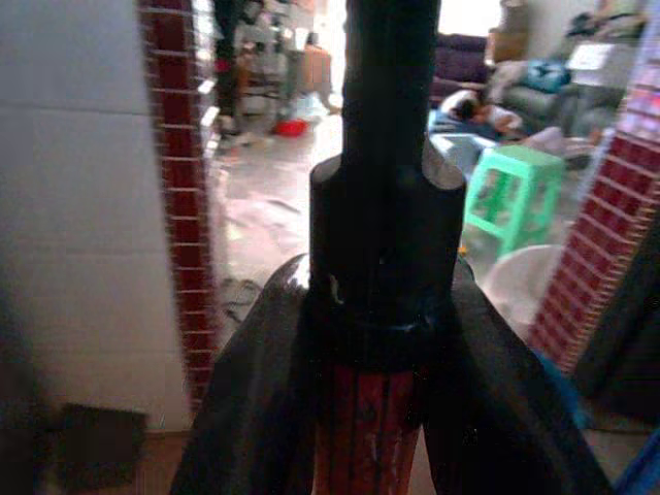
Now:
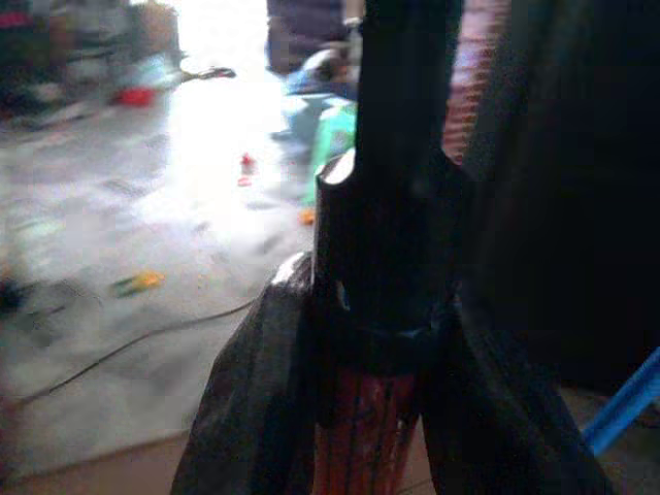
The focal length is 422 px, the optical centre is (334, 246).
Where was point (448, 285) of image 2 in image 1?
on the gripper
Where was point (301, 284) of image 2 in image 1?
on the gripper
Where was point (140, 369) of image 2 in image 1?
hidden
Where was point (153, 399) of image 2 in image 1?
hidden
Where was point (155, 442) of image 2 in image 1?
hidden
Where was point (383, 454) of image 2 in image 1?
on the gripper
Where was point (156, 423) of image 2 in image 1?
hidden
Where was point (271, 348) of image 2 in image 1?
on the gripper
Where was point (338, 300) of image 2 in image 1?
on the gripper
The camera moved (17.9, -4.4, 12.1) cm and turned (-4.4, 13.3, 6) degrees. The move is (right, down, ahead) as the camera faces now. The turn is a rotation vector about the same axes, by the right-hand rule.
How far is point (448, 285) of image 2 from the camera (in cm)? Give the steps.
Same point in image 1: it moves with the camera, so can't triangulate
Estimated depth ≈ 6.4 cm
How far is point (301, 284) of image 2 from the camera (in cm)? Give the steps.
Same point in image 1: it moves with the camera, so can't triangulate
Estimated depth ≈ 7.4 cm
